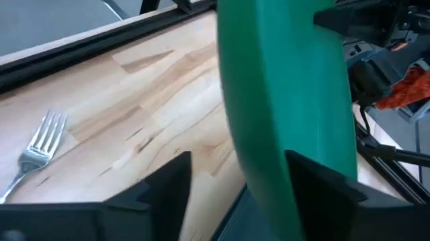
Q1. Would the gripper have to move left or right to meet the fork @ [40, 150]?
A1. Left.

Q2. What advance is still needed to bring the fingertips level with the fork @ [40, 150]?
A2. About 10.9 centimetres.

